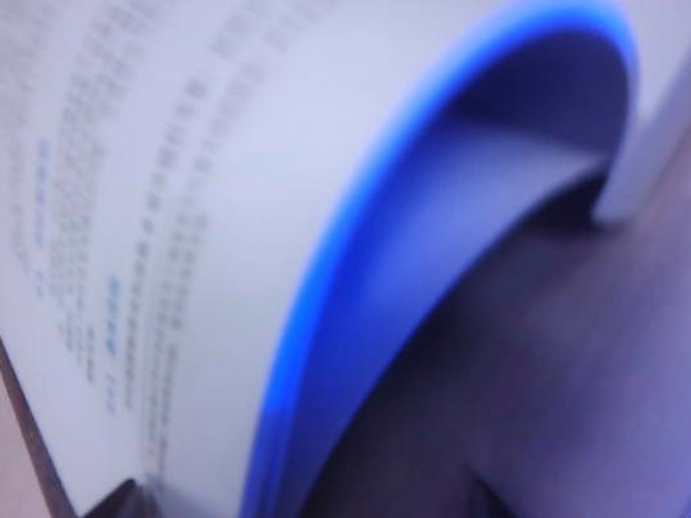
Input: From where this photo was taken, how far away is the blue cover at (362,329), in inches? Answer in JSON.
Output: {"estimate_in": 3.0}
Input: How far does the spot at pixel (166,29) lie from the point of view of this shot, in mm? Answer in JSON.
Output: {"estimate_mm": 93}
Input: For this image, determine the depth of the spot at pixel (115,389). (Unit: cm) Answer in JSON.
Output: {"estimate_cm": 10.0}
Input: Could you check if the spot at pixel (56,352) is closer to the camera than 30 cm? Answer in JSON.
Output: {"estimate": true}
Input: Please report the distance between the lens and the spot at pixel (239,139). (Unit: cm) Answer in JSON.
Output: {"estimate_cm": 7.5}
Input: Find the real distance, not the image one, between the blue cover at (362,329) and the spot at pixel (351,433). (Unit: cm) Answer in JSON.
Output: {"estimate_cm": 5.9}
